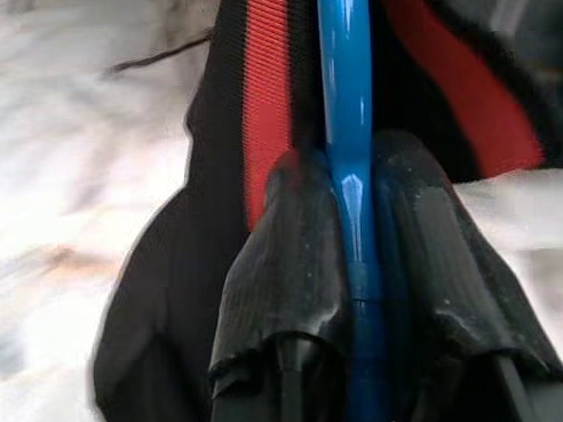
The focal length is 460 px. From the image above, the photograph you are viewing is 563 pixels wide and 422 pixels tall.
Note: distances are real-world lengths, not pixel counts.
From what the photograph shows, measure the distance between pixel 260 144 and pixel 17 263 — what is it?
103.1cm

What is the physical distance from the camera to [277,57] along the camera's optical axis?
0.314 feet

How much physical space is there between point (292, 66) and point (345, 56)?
0.060 feet

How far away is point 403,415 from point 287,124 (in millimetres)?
61

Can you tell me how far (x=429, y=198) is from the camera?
0.224ft

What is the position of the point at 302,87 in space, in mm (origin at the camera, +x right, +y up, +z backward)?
(4, 25, -93)

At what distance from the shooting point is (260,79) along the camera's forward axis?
0.338ft

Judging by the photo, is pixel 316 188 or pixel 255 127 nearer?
pixel 316 188

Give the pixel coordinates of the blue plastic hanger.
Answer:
(345, 116)

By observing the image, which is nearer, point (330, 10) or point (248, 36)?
point (330, 10)

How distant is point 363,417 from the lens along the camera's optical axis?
0.07m

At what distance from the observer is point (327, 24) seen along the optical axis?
0.255ft

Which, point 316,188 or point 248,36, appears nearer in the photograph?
point 316,188

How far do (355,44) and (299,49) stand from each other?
0.054 ft

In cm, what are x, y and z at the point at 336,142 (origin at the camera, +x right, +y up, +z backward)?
(0.9, 1.2, -7.9)

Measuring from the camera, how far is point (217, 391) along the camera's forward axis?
6.4 centimetres

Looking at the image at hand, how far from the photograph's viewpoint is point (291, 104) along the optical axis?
3.82 inches

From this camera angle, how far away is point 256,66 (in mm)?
103
